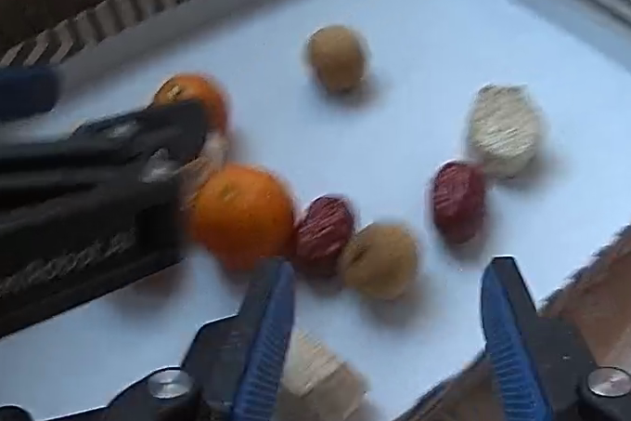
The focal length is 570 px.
Could a parallel gripper set to 0.02 m close around the orange at (241,217)? True or false? False
